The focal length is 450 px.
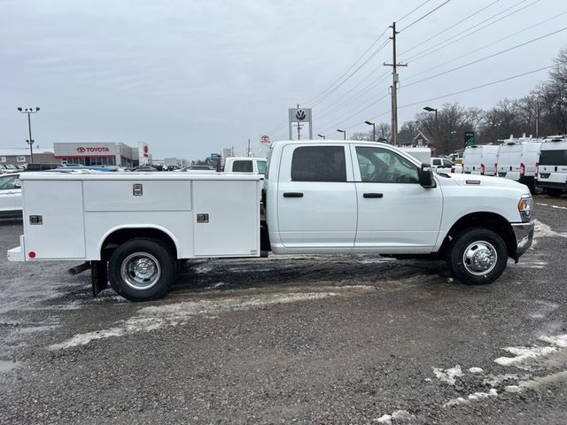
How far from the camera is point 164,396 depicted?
11.6 ft

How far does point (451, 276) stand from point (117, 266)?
476 cm

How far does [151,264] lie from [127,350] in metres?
1.56

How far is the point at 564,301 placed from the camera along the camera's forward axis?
5.68 meters

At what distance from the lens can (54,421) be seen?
3.19 metres

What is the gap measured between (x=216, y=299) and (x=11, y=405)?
2.76 meters

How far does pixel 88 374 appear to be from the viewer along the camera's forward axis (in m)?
3.92

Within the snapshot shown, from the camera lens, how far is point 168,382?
375 centimetres

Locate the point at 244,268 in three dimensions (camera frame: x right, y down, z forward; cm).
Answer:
(-66, 95, 759)

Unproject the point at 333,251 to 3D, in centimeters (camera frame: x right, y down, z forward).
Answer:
(68, 54, 612)

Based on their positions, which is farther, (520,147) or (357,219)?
(520,147)

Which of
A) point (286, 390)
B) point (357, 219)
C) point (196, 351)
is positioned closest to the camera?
point (286, 390)

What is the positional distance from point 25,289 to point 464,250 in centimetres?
637

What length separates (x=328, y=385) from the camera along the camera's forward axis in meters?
3.67

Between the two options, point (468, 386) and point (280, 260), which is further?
point (280, 260)

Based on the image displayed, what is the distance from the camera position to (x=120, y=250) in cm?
562

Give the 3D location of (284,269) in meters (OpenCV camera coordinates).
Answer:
(0.02, 0.95, 7.48)

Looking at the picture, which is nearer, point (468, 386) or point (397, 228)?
point (468, 386)

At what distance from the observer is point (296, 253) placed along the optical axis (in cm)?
613

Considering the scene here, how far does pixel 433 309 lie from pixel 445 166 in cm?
2919

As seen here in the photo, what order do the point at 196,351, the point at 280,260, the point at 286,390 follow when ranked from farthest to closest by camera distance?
the point at 280,260 → the point at 196,351 → the point at 286,390

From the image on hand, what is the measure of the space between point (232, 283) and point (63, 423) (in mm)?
3632

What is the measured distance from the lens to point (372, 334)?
4.70 m
